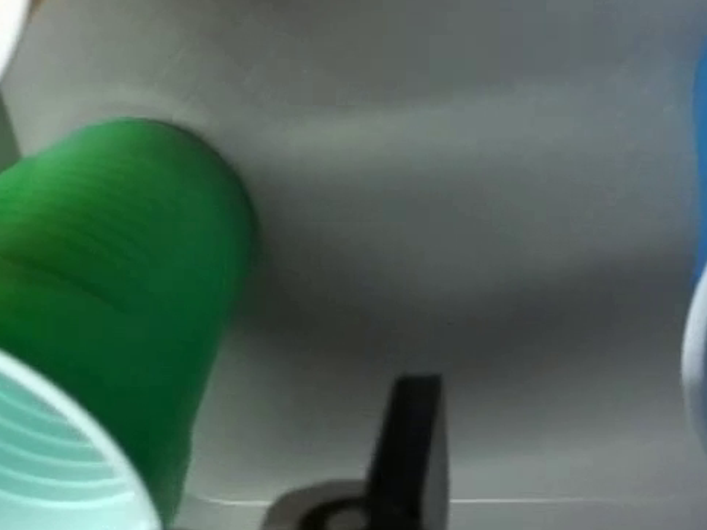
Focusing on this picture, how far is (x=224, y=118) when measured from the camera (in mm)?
285

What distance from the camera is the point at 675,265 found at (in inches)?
11.13

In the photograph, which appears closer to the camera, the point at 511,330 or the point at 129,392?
the point at 129,392

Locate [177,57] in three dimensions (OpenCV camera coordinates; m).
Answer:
(-0.043, -0.052, 0.279)

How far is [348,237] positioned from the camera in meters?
0.296

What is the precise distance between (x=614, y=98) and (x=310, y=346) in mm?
116

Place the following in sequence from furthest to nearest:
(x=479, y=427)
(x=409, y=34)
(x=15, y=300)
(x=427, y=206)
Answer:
(x=479, y=427)
(x=427, y=206)
(x=409, y=34)
(x=15, y=300)

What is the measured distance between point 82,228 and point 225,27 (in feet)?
0.232

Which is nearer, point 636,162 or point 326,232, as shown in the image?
point 636,162

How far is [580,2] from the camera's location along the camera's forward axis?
251 mm

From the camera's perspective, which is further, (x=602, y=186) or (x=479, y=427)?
(x=479, y=427)

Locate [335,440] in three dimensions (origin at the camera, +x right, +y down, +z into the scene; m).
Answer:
(-0.005, 0.054, 0.335)

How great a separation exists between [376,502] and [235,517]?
248 millimetres

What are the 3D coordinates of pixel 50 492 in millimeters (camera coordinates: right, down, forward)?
(-69, 53, 261)

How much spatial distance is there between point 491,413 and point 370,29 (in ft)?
0.400

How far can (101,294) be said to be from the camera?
0.214m

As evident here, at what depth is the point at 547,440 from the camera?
32.1 cm

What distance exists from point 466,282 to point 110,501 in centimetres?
10.8

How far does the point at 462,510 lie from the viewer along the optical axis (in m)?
0.339

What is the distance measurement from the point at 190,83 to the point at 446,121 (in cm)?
6.5

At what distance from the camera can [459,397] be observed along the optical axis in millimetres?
318

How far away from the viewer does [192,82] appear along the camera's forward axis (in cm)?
28.1

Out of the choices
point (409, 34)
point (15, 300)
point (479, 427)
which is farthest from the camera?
point (479, 427)
